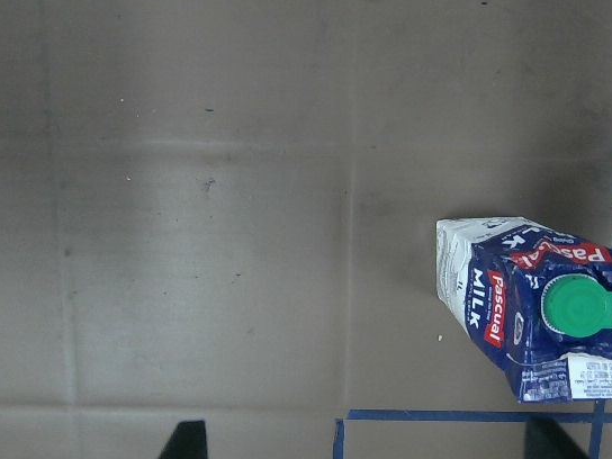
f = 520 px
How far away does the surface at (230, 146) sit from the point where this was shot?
448 millimeters
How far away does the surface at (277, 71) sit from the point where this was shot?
439 millimeters
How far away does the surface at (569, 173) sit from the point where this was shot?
441 millimeters
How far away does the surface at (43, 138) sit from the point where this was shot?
453 millimeters
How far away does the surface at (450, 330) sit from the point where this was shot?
462 millimeters
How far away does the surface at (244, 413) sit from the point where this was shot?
478 millimeters
